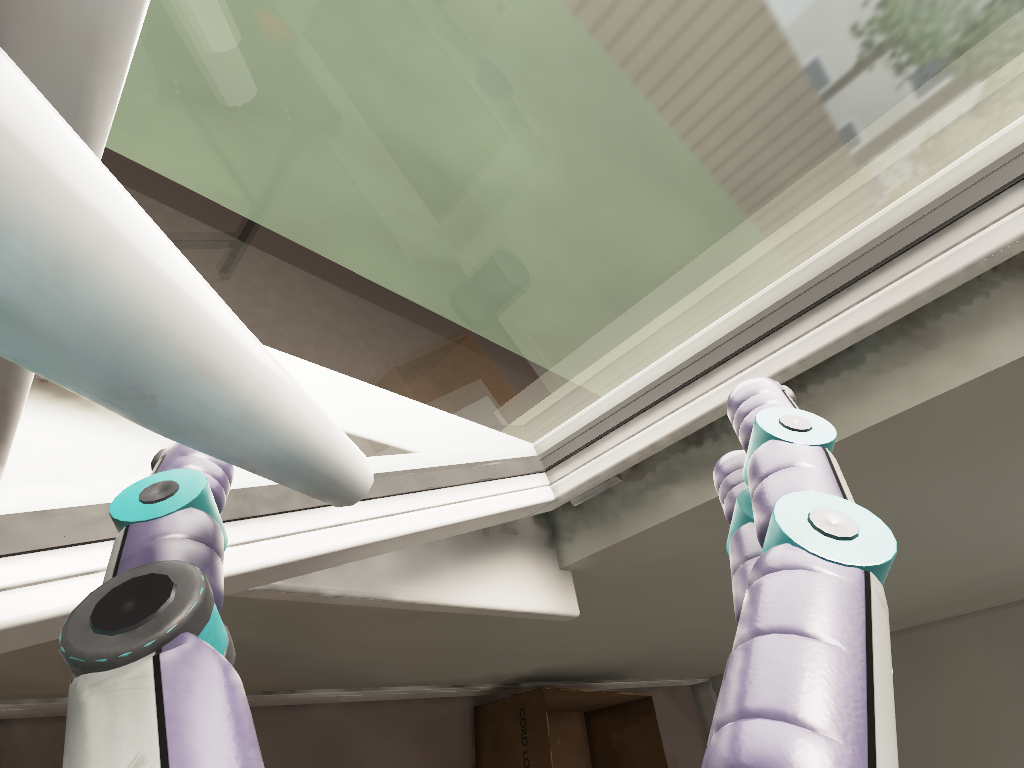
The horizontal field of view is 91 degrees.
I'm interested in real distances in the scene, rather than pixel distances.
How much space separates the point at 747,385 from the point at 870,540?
0.049 m

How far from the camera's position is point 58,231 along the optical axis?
3.6 centimetres

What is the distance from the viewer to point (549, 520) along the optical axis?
2.443 ft

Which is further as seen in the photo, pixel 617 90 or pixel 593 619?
pixel 617 90

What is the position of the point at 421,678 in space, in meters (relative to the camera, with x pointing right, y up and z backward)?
(-0.224, -0.730, -1.249)

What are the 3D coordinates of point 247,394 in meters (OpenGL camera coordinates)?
(-0.033, -0.001, -0.062)

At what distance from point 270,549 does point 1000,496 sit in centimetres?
93.8

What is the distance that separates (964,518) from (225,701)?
3.425ft

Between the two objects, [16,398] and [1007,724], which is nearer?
[16,398]

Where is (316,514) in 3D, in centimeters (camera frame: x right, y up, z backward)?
(-15.2, -10.2, -39.3)

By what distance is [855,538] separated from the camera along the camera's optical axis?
0.067 m

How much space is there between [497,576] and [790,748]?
611mm

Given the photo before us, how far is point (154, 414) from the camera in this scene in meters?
0.054

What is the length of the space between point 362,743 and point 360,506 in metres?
1.187

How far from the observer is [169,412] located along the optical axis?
55 mm

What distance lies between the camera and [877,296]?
1.378 feet

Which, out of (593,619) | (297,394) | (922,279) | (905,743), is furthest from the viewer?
(905,743)

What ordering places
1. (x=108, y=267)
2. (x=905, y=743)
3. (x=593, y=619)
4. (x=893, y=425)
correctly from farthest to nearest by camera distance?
(x=905, y=743), (x=593, y=619), (x=893, y=425), (x=108, y=267)

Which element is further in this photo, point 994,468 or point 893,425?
point 994,468

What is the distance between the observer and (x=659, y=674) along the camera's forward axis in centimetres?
190.8

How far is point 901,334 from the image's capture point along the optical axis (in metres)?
0.489

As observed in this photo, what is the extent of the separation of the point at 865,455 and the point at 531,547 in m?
0.408

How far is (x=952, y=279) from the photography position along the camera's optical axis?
397 millimetres
